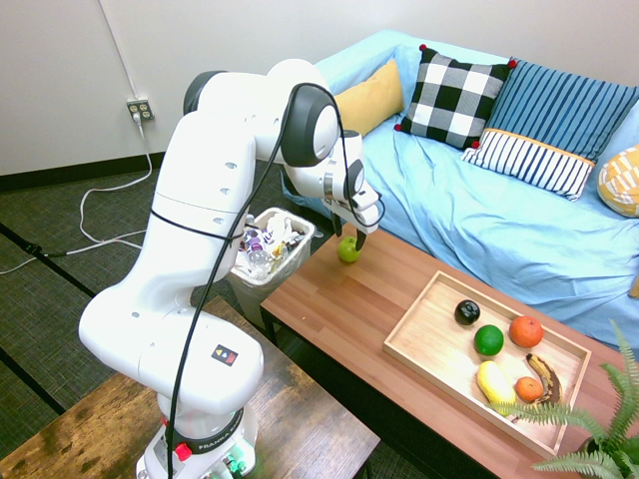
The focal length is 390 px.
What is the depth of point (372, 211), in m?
1.00
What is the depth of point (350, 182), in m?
0.88
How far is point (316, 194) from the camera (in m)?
0.92
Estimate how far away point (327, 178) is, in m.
0.89
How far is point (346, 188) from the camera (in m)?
0.88
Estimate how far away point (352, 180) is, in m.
0.88
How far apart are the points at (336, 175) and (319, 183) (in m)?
0.05
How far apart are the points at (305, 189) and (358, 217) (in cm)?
18.8
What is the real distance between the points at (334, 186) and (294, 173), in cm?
9.6
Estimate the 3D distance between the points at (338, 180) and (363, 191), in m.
0.14
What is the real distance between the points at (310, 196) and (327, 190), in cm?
5.6
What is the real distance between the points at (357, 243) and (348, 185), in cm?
26.6
